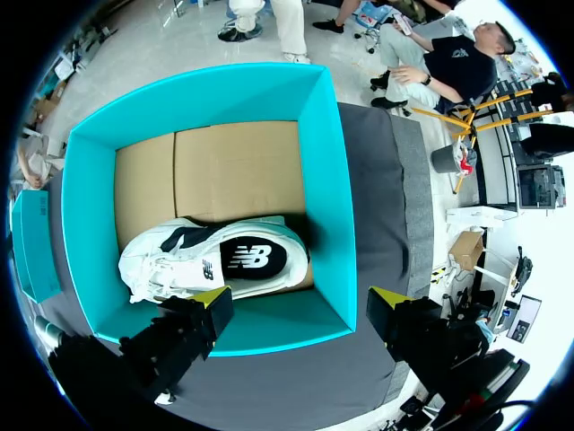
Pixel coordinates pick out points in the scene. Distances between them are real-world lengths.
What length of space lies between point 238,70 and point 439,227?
180.6 centimetres

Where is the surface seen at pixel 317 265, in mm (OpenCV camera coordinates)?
(25, 66, 274)

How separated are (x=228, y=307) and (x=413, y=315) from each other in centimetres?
9.7

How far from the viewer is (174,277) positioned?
0.176 m

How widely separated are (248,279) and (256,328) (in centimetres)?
6.4

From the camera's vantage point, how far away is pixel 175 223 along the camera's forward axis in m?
0.228

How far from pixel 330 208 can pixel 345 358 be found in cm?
36.5

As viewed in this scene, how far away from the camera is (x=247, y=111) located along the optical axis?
0.766ft

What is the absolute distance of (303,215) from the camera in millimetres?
296

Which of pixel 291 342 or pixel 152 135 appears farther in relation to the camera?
pixel 152 135

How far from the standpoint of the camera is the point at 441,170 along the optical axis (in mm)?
1262

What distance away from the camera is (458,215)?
4.131 feet

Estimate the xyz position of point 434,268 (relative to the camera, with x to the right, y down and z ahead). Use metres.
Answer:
(1.239, 0.445, 1.394)

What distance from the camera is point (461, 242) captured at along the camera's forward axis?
137.8 centimetres

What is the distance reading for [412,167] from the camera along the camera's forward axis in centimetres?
35.6

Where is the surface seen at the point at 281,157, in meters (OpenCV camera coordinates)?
(-0.031, -0.099, 0.282)

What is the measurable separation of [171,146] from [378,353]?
2.060 ft

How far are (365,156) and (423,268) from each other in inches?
11.84

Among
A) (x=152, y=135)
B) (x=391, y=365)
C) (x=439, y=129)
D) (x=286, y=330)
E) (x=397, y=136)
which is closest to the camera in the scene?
(x=286, y=330)

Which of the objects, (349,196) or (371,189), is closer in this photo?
(349,196)

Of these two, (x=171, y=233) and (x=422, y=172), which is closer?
(x=171, y=233)

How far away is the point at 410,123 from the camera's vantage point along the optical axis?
35.5 centimetres

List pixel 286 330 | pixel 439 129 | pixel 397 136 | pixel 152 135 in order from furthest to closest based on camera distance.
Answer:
pixel 439 129 → pixel 397 136 → pixel 152 135 → pixel 286 330
